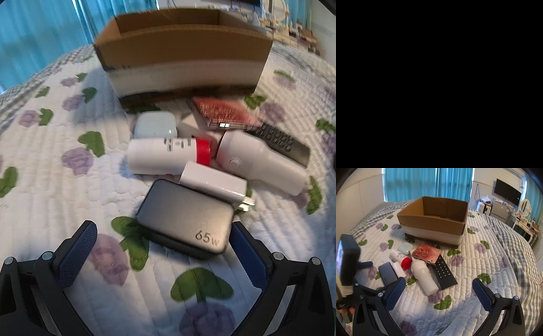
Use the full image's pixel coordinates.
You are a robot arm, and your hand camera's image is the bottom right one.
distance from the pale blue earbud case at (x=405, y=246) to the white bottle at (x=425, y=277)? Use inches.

5.3 in

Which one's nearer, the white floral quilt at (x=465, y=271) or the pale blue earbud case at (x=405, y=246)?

The nearer one is the white floral quilt.

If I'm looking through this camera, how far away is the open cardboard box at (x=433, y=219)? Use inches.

Maybe 7.4 in.

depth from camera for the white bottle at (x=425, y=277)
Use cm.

18.1 cm from the camera.

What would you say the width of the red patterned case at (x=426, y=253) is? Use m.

roughly 0.071 m

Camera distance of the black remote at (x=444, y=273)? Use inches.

The black remote at (x=444, y=273) sits about 7.9 in away.

